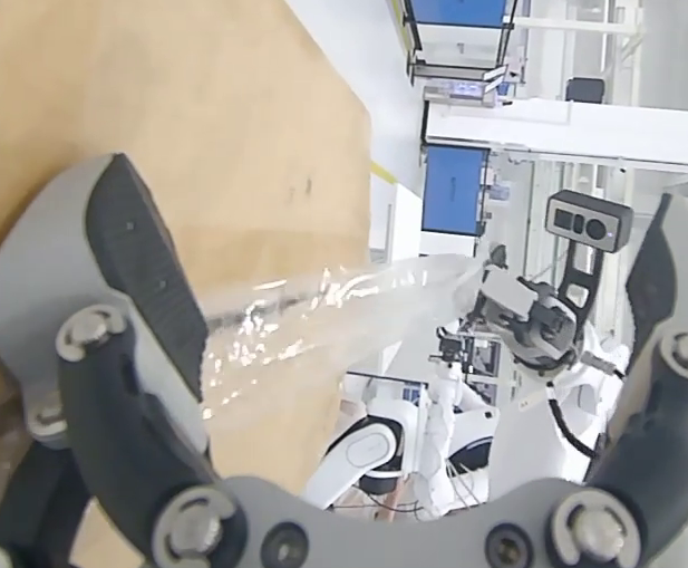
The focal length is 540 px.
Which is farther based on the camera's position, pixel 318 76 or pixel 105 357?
pixel 318 76

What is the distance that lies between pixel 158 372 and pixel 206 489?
2.0cm

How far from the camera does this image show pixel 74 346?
78mm

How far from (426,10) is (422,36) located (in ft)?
2.558

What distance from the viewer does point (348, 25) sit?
3.172 meters

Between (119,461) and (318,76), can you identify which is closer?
(119,461)

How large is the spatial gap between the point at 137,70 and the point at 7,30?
0.125 ft

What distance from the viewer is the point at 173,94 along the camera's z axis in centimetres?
14.0

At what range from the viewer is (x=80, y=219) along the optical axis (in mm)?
87

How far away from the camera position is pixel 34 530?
0.083 metres

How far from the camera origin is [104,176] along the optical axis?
9.5 centimetres

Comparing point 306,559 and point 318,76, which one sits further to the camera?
point 318,76

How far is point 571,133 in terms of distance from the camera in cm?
601.4

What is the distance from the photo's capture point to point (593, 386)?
19.05 inches

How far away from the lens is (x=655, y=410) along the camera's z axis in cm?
7.5

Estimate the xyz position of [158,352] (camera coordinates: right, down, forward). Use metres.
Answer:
(-0.029, 0.010, 0.089)

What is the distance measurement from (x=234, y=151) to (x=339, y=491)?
2.078m

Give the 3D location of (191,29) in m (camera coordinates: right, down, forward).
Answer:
(-0.043, -0.070, 0.142)

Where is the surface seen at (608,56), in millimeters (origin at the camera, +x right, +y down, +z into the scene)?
(3873, -3277, 7027)

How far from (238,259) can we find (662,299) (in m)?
0.137

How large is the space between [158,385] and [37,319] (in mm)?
21
